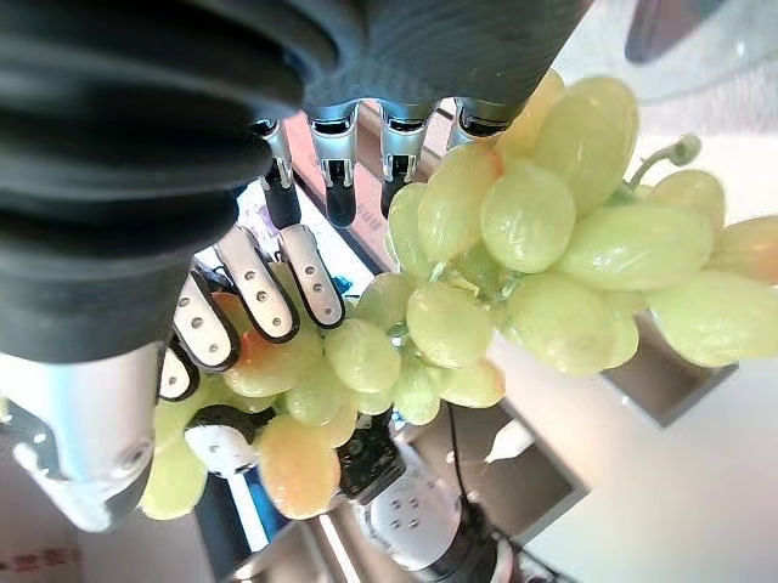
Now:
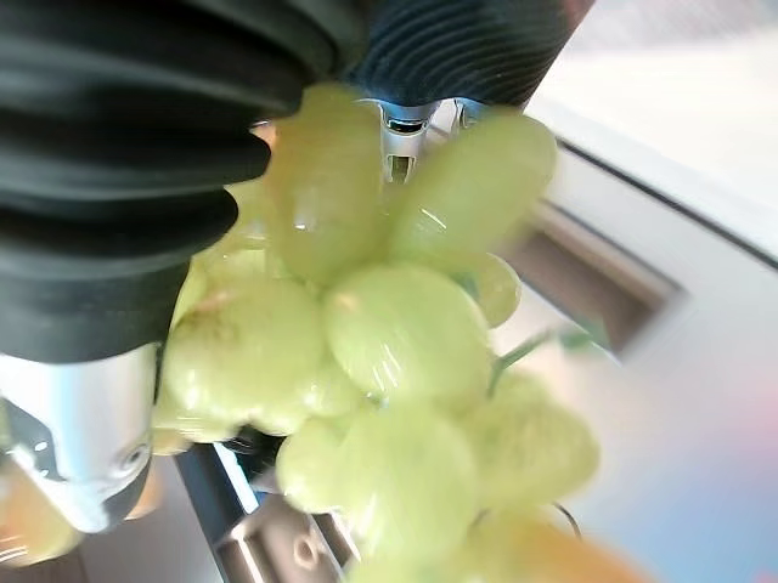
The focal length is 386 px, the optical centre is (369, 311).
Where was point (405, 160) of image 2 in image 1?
on the gripper
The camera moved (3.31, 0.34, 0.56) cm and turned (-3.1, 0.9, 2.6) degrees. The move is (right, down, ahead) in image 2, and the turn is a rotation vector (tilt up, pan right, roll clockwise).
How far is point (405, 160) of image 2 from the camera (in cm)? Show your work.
In image 1: it moves with the camera, so can't triangulate
Depth ≈ 12.2 cm
